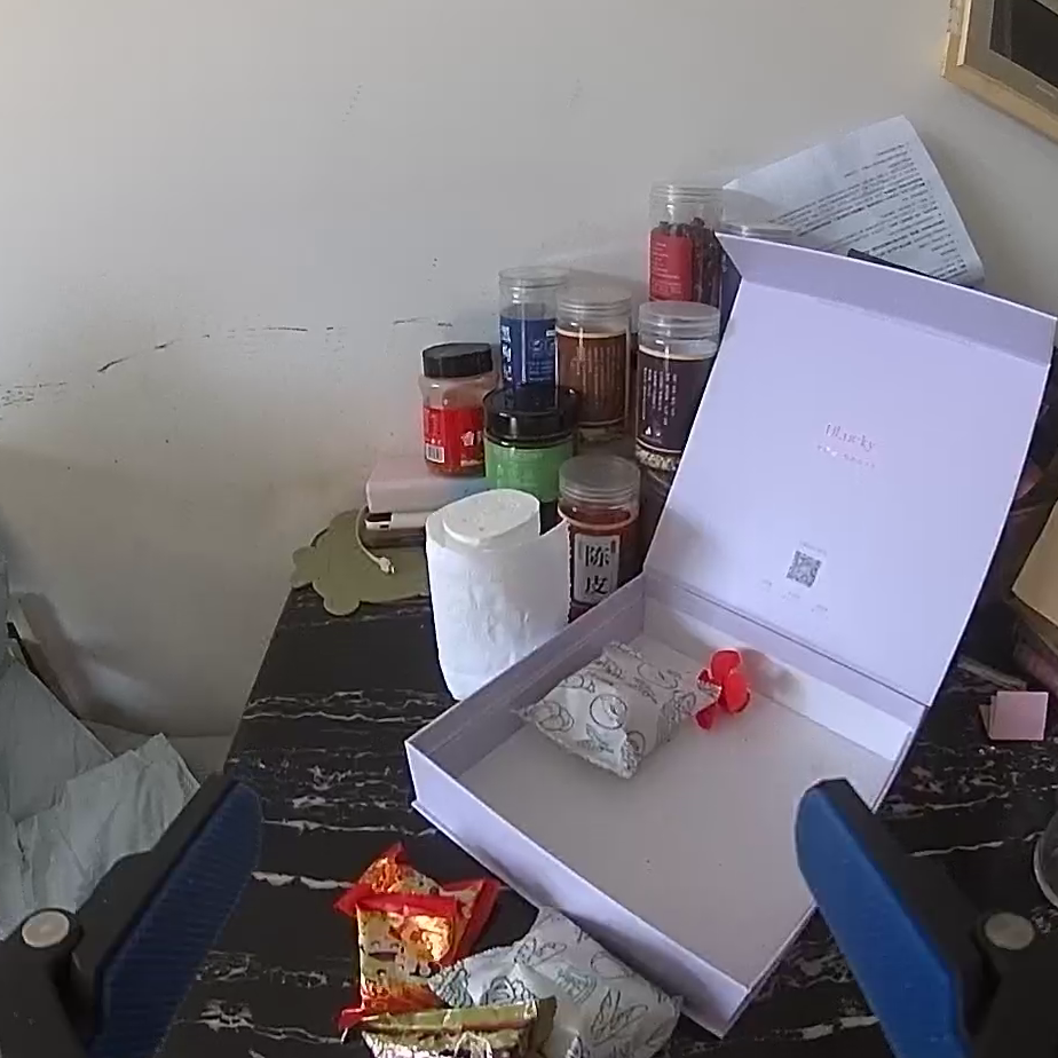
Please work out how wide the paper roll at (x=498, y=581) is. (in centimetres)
8.5cm
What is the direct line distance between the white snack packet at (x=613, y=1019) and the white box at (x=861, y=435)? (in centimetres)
roughly 36.0cm
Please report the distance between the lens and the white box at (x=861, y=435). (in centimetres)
Depth: 40.5cm.
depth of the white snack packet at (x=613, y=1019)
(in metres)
That's 0.252m.
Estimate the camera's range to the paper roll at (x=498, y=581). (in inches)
It's 16.3in away.
